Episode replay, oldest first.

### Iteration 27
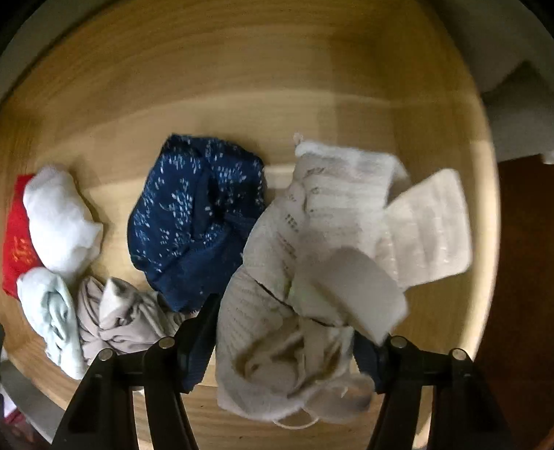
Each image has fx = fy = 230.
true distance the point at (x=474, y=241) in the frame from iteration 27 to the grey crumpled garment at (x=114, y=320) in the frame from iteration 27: 18.4 cm
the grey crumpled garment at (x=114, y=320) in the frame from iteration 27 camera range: 8.9 cm

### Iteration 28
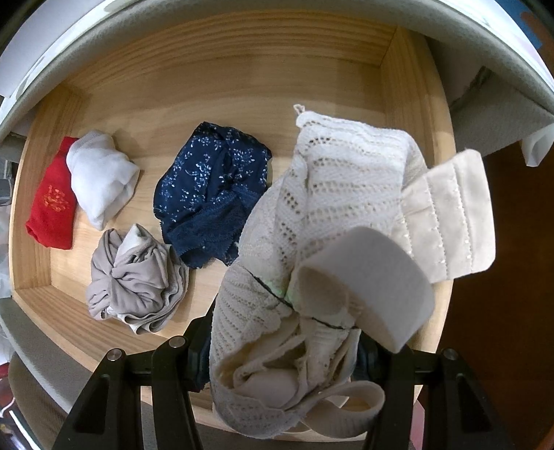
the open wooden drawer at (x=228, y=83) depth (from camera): 15.3 cm
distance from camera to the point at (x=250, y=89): 15.2 cm
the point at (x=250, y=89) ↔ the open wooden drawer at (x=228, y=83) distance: 2.1 cm
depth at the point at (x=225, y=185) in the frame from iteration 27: 10.1 cm
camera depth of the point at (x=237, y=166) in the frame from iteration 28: 13.0 cm
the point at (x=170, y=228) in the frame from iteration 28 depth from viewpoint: 12.9 cm
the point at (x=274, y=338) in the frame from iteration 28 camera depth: 6.3 cm
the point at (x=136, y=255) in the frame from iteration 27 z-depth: 10.3 cm
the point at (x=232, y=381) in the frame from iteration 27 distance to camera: 6.6 cm
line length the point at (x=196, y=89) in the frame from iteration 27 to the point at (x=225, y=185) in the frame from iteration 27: 8.1 cm
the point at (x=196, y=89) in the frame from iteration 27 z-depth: 12.2 cm
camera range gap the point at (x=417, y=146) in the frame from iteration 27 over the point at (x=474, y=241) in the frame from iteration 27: 4.2 cm
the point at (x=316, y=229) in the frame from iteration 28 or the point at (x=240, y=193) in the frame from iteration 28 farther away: The point at (x=240, y=193) in the frame from iteration 28
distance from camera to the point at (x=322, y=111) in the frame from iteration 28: 14.9 cm
